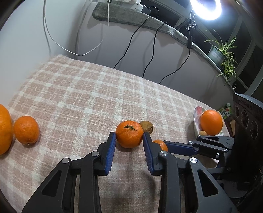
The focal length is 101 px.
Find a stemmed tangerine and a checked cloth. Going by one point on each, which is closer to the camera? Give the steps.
Stemmed tangerine: pixel (129, 132), depth ~ 11.8 cm
Checked cloth: pixel (82, 98), depth ~ 15.8 cm
Compare the depths: 11.8 < 15.8
Closer to the camera: stemmed tangerine
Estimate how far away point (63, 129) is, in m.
0.113
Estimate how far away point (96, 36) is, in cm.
31.5
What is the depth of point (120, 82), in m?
0.225
